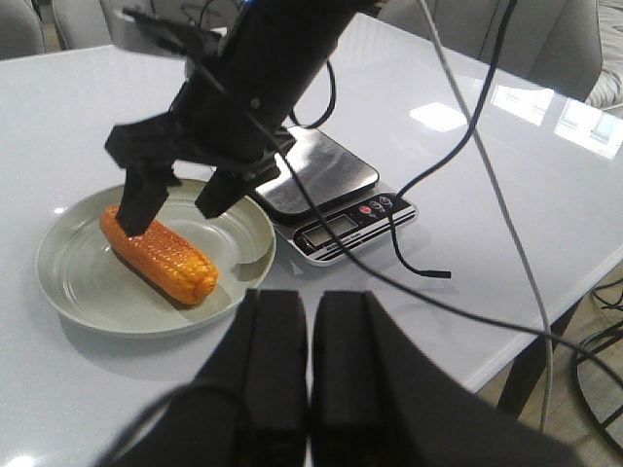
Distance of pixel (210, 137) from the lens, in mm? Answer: About 307 millimeters.
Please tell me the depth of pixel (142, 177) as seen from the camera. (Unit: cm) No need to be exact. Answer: About 32 centimeters.
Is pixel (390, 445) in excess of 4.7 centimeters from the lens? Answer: Yes.
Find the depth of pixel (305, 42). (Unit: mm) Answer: About 280 millimeters.
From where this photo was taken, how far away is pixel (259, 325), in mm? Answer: About 95 millimeters.
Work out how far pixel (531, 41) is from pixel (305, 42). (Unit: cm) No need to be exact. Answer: About 92 centimeters.
